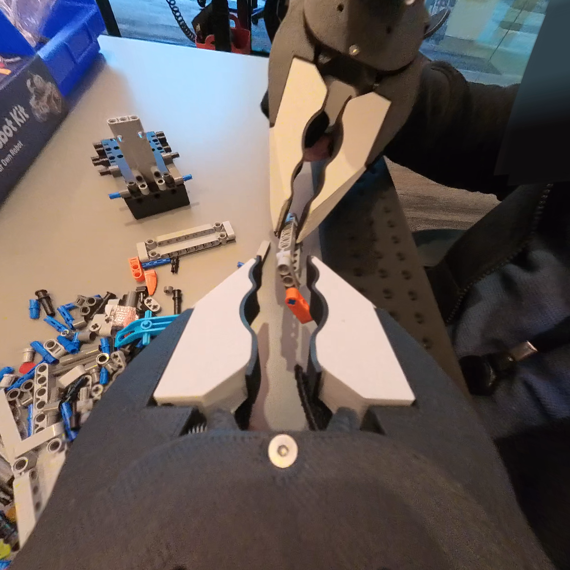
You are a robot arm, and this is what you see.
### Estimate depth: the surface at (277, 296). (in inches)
8.6 inches.

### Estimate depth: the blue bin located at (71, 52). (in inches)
12.4 inches.

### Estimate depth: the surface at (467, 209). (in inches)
56.9 inches.

